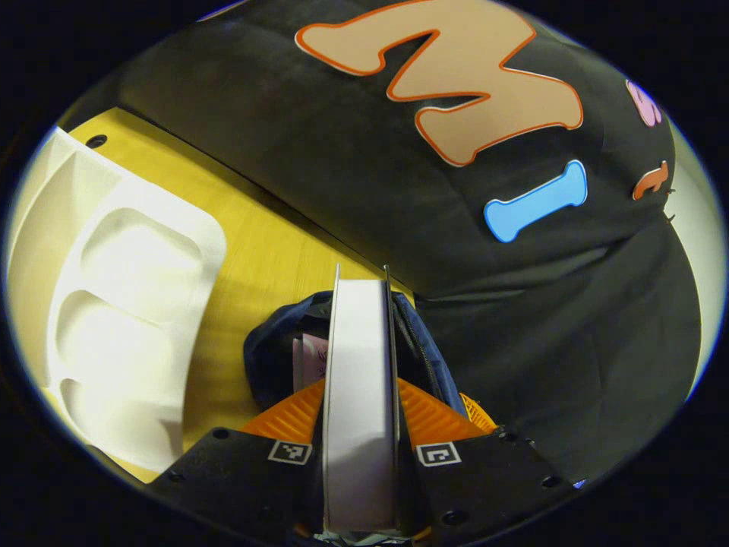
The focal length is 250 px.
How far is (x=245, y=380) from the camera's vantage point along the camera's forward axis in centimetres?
29.1

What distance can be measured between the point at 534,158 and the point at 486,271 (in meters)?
0.38

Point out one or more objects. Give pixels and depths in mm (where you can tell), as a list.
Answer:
- table [259, 251]: 410 mm
- pink book [309, 355]
- white bookshelf [122, 296]

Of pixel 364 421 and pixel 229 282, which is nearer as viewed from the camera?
pixel 364 421

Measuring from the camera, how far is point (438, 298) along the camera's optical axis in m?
0.78

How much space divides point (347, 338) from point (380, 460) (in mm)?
80

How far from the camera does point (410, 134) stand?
0.950ft

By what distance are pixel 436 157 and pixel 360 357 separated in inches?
13.59

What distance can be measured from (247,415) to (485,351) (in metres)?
0.84

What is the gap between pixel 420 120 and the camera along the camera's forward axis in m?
0.27

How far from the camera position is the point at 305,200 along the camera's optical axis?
434mm

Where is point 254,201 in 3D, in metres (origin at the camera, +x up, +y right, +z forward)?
(0.168, -0.226, 0.443)

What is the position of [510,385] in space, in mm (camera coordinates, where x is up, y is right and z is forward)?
(-501, 581, 741)

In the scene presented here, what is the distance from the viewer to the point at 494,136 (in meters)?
0.27

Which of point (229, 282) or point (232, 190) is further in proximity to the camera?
point (232, 190)

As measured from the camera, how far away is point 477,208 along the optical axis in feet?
1.38

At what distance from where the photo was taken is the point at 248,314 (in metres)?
0.34

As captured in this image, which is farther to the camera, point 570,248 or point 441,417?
point 570,248
